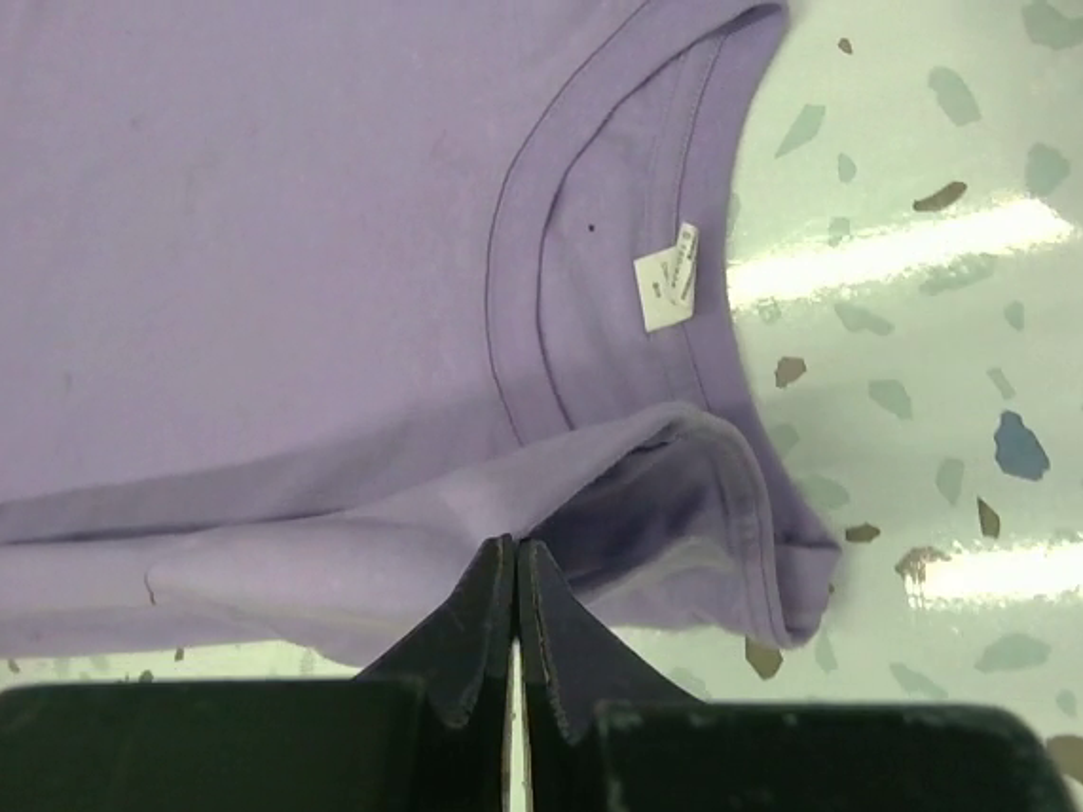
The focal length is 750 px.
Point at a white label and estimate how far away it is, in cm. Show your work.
Pixel: (666, 276)
Opposite edges: (638, 277), (695, 277)
Apparent size = 695 - 638 = 57 px
Real size ≈ 1.9 cm
Distance from the camera = focal length × real size / apparent size = 750 × 1.9 / 57 = 25.0 cm
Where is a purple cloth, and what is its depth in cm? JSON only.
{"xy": [274, 323], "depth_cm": 31.9}
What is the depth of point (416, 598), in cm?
24.6
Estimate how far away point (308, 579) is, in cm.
26.5
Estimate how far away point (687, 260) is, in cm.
24.5
